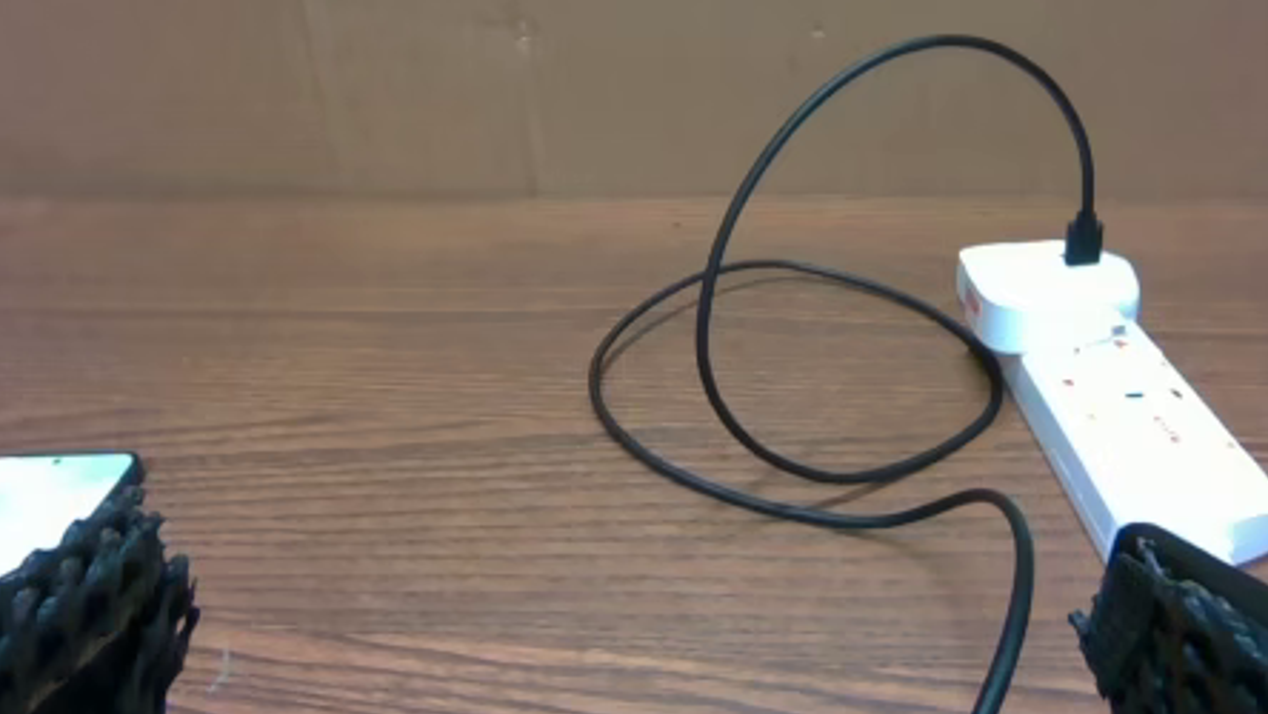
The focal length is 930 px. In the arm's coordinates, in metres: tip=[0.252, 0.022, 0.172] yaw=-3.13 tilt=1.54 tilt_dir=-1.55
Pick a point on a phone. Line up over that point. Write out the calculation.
Phone: pixel (7, 515)
Where the gripper would land: below the picture
Error right in the picture ≈ -0.274 m
Error up in the picture ≈ 0.209 m
Picture right, in the arm's axes = (cos(yaw), sin(yaw)) = (cos(-3.13), sin(-3.13)) = (-1.000, -0.012)
Picture up, in the arm's axes = (-sin(yaw), cos(yaw)) = (0.012, -1.000)
Move = error right × picture right + error up × picture up = -0.274 × (-1.000, -0.012) + 0.209 × (0.012, -1.000) = (0.277, -0.206) m
Target = tip + move = (0.252, 0.022) + (0.277, -0.206) = (0.529, -0.184) m
Distance to move = √(0.277² + (-0.206)²) = 0.345 m
Already lined up (within 0.02 m)? 0.345 ≥ 0.02, so no
